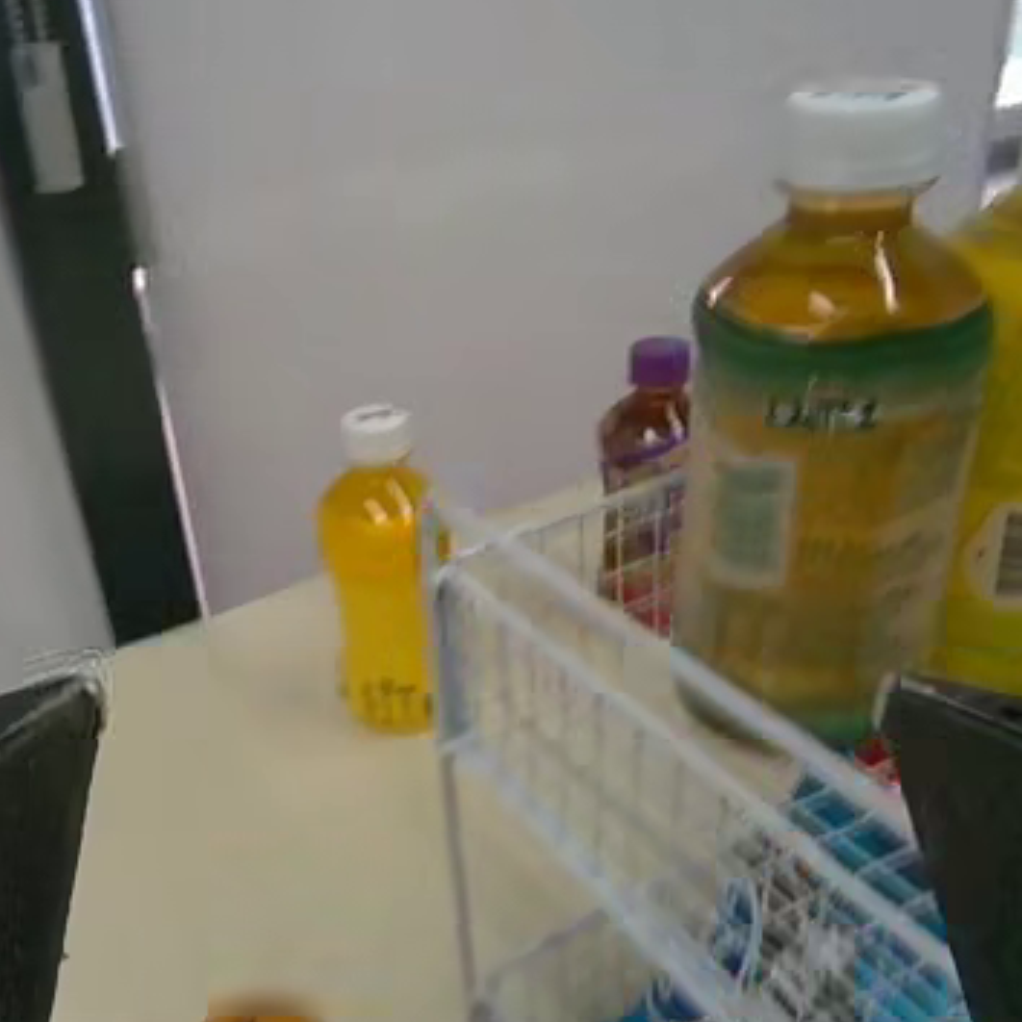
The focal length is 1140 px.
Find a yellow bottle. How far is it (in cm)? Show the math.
Pixel: (376, 498)
Endpoints: (369, 405), (378, 728)
Apparent size = sqrt((378 - 369)^2 + (728 - 405)^2) = 323 px
Physical size ≈ 15.8 cm
Depth = focal length * physical size / apparent size = 1140 * 15.8 / 323 = 55.8 cm
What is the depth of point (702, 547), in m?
0.261
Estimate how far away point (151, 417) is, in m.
0.731
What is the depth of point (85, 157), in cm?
63.6
